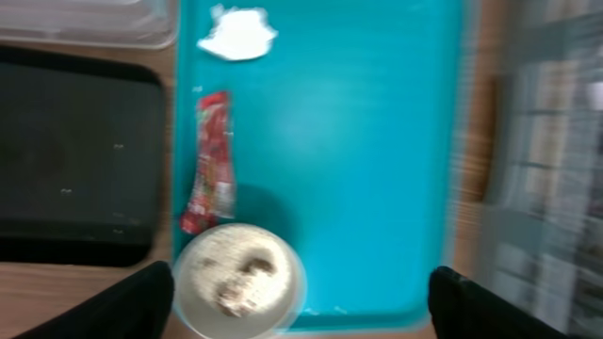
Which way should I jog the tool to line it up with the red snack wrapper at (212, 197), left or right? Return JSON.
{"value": "left"}
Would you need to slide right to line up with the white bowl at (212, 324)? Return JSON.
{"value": false}
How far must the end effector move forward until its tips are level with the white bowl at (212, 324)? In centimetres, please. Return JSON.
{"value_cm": 13.3}
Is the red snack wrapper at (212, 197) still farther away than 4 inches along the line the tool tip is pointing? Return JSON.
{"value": true}
